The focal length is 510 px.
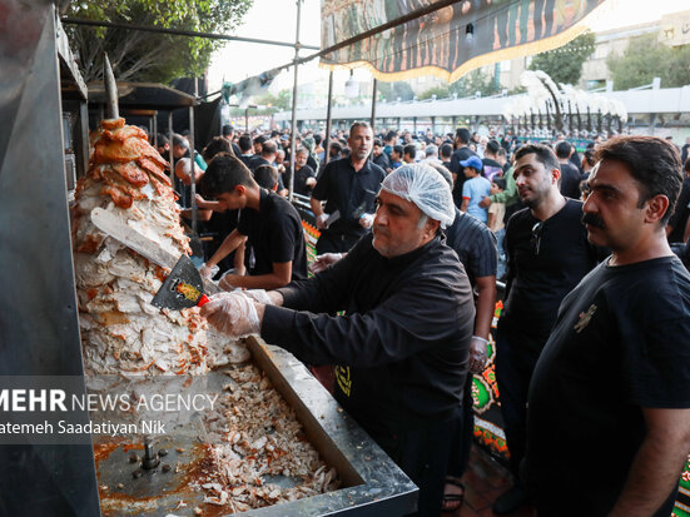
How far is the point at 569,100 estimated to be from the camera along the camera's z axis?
25479mm

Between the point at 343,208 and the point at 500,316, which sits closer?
the point at 500,316

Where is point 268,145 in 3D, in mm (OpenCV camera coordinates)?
(-1294, -1906, 8563)

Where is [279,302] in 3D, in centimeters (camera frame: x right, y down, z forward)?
(-31, 21, 239)

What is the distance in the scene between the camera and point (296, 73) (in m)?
5.44

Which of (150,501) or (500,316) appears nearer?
(150,501)

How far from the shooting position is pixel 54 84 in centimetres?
99

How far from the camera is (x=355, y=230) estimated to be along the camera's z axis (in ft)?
18.2

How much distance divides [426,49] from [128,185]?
7.78 feet

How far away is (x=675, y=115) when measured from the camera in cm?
2991

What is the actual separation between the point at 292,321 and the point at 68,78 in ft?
4.20

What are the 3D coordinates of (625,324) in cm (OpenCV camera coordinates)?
(94, 22, 172)

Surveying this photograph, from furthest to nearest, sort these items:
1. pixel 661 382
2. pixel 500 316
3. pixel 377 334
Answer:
pixel 500 316 > pixel 377 334 > pixel 661 382

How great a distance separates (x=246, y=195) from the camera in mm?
3671

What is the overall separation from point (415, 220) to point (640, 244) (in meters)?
0.84

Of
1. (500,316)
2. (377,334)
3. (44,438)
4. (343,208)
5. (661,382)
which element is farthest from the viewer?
(343,208)

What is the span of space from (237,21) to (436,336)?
17.3 m

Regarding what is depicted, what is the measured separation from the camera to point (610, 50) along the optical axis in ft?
166

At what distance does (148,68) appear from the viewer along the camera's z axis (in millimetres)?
18772

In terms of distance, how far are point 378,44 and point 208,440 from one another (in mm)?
3152

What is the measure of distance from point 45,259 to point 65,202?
0.41ft

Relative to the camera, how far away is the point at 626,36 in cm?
5015
